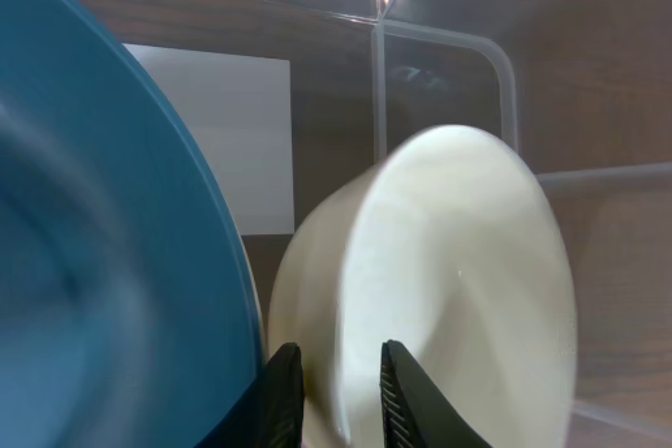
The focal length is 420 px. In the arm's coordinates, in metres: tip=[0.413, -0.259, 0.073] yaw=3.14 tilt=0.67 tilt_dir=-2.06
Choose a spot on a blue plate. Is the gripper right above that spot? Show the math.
Blue plate: pixel (94, 336)
Going straight down, the gripper lands at: (275, 320)
Offset right in the image ≈ -0.059 m
Offset up in the image ≈ 0.001 m
Image right, in the arm's axes = (cos(yaw), sin(yaw)) = (cos(3.14), sin(3.14)) = (-1.000, 0.002)
Image up, in the arm's axes = (-sin(yaw), cos(yaw)) = (-0.002, -1.000)
Move = offset right * image right + offset up * image up = -0.059 * (-1.000, 0.002) + 0.001 * (-0.002, -1.000) = (0.059, -0.001) m
New position = tip + move = (0.413, -0.259) + (0.059, -0.001) = (0.472, -0.260) m
Length of the move = sqrt(0.059^2 + (-0.001)^2) = 0.059 m
Lined up (within 0.02 m)? 0.059 >= 0.02, so no
